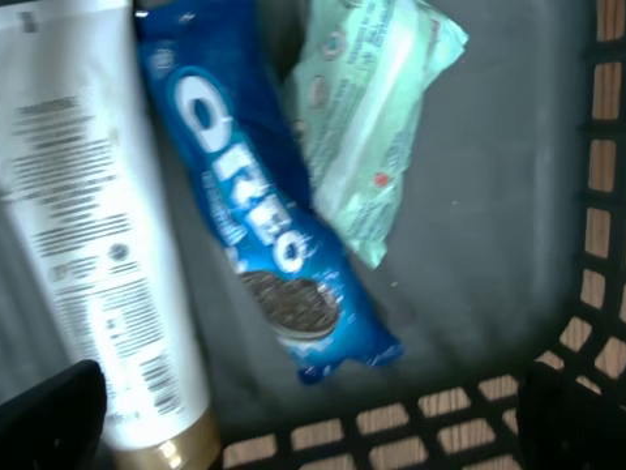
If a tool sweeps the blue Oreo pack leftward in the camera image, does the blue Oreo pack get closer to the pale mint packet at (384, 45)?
No

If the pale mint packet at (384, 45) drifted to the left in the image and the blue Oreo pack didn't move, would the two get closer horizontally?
Yes

